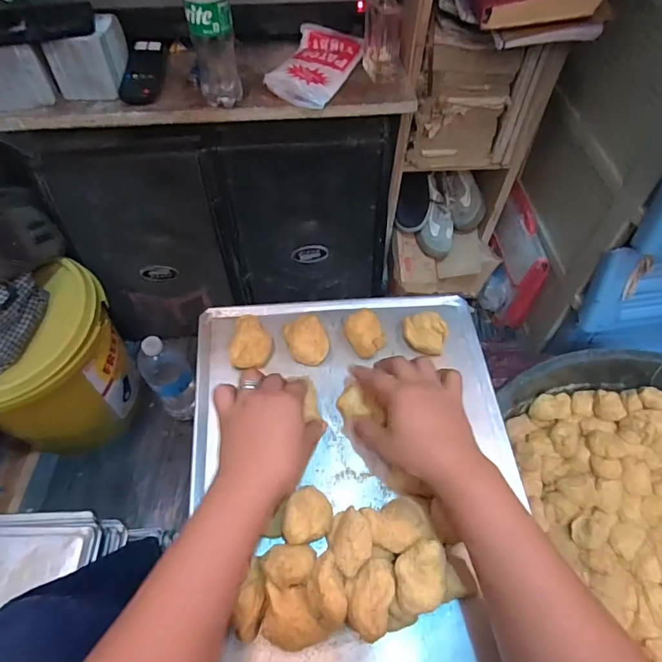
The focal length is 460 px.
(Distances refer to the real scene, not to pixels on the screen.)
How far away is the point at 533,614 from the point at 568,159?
2.422 ft

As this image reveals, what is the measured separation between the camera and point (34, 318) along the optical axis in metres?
0.691

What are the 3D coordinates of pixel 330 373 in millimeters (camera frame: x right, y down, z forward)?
(-1, 48, 514)

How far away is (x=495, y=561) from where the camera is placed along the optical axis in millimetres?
350

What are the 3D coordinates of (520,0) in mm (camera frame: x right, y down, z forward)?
(224, -391, 540)

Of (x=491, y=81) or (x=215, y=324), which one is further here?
(x=491, y=81)

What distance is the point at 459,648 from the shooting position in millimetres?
390

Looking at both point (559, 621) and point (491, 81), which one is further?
point (491, 81)

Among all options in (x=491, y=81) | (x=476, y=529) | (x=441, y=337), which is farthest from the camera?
(x=491, y=81)

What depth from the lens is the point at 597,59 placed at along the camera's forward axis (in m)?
0.695

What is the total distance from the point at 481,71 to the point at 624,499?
70.8 cm

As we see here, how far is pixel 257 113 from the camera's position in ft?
2.065

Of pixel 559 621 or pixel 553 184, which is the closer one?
pixel 559 621

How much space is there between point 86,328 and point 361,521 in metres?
0.556

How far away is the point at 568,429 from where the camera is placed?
2.603 ft

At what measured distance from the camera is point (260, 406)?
392 millimetres

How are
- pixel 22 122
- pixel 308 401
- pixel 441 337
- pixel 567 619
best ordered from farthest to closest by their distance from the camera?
1. pixel 22 122
2. pixel 441 337
3. pixel 308 401
4. pixel 567 619

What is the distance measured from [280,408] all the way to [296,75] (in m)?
0.492

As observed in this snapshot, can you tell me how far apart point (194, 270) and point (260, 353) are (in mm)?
430

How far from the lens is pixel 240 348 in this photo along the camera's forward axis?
503mm

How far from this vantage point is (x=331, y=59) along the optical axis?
67.7 centimetres

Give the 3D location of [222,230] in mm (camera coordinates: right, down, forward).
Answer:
(-190, -175, 798)

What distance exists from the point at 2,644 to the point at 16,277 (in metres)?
0.490
